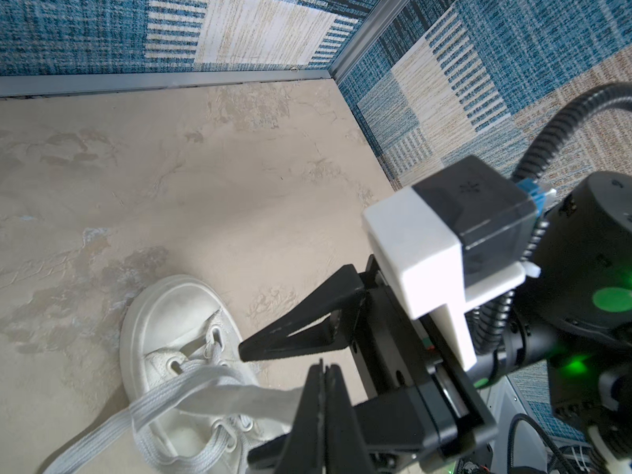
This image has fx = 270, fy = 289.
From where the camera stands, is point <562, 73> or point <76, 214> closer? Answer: point <76, 214>
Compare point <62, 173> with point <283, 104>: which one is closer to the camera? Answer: point <62, 173>
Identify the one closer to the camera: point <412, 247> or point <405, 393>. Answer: point <412, 247>
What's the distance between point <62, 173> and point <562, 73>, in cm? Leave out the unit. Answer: 67.7
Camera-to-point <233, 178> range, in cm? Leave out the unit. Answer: 37.6
